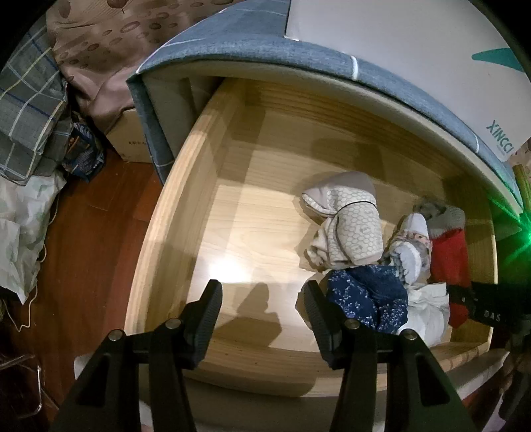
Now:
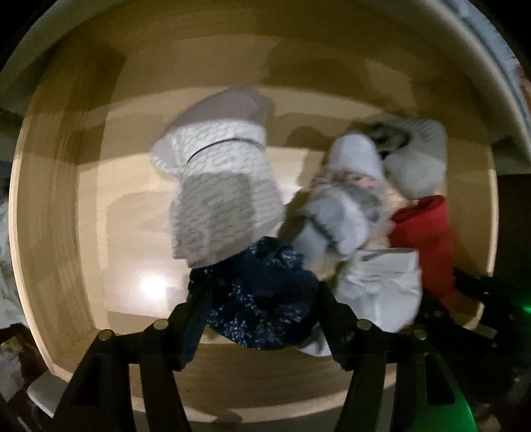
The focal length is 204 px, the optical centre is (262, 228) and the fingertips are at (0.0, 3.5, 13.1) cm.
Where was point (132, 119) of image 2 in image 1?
[276, 164]
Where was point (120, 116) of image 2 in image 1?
[264, 157]
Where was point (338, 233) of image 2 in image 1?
[407, 268]
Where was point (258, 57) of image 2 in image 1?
[355, 151]
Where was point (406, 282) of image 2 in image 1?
[440, 303]
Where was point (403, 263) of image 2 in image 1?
[439, 290]
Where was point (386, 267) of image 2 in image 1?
[429, 293]
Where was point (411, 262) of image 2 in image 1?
[444, 290]
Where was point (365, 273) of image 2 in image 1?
[416, 298]
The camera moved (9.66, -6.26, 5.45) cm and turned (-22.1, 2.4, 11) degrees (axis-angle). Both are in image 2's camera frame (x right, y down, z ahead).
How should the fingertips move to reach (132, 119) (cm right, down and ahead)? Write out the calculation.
Match in image 1: (276, 164)
Lens distortion: too large to triangulate
Depth ~ 13.1 cm
Right of the camera ~ -11.1 cm
Down from the camera ~ -9.3 cm
From the fingertips = (right, down, depth) - fingertips = (-11.1, -9.3, 13.1) - (0.0, 3.5, 13.1) = (-11.1, -12.8, 0.0) cm
Between the fingers? no
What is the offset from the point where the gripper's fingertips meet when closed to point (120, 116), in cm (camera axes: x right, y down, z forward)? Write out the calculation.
Match in image 1: (264, 157)
Lens distortion: too large to triangulate
Depth ~ 12.8 cm
Right of the camera ~ -12.6 cm
Down from the camera ~ -9.9 cm
From the fingertips = (right, down, depth) - fingertips = (-12.6, -9.9, 12.8) - (0.0, 3.5, 13.1) = (-12.6, -13.4, -0.3) cm
Between the fingers? no
